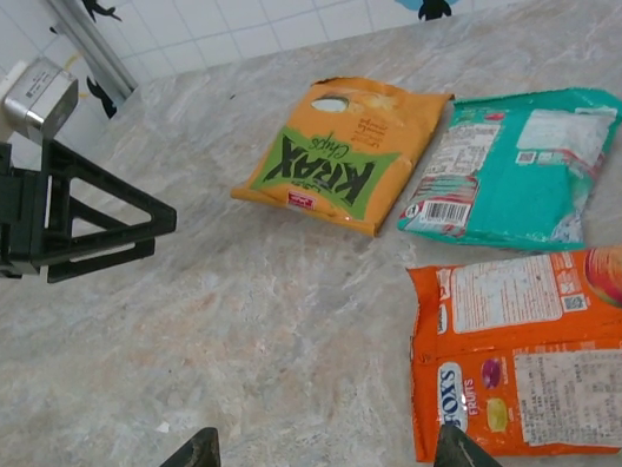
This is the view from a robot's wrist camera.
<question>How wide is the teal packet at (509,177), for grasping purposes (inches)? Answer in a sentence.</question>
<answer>The estimated width of the teal packet at (509,177) is 4.7 inches.</answer>
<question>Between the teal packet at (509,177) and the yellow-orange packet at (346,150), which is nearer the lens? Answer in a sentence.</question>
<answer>In the comparison between the yellow-orange packet at (346,150) and the teal packet at (509,177), the closer to the camera is the teal packet.</answer>
